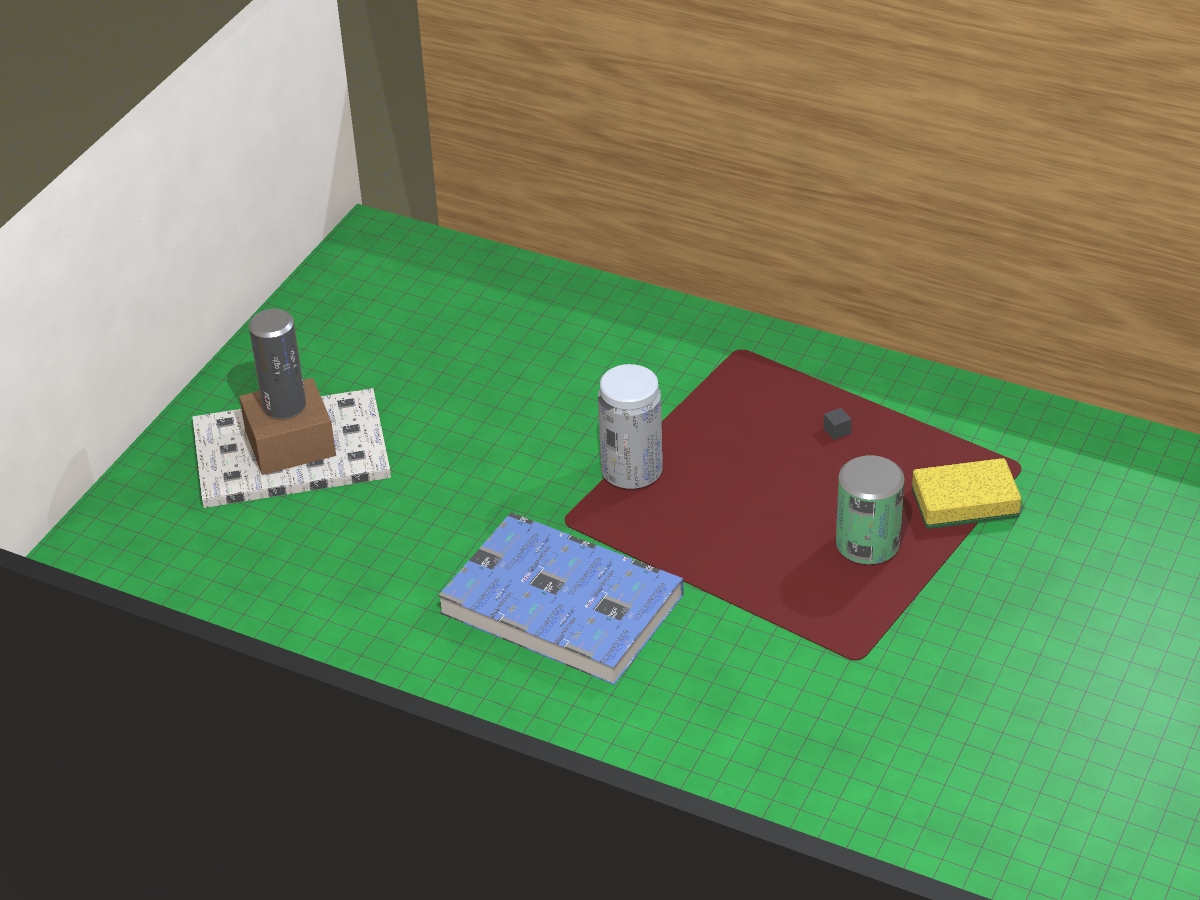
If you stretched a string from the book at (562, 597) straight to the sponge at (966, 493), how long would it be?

0.50 m

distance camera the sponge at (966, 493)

2.78 m

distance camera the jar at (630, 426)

2.78 m

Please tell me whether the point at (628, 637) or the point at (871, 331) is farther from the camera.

The point at (871, 331)

